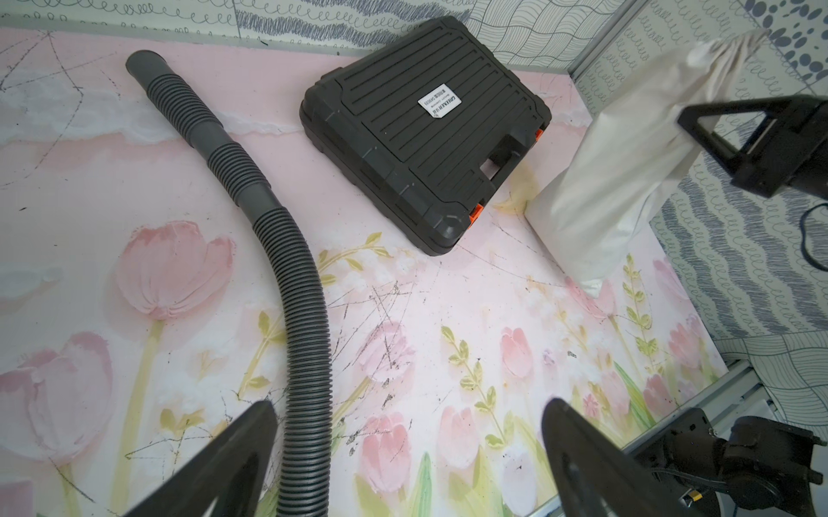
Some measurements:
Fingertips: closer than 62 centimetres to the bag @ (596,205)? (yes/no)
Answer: yes
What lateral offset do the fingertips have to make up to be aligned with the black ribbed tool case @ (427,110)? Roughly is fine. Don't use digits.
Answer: right three centimetres
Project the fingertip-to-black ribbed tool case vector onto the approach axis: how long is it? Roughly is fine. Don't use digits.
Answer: forty-one centimetres
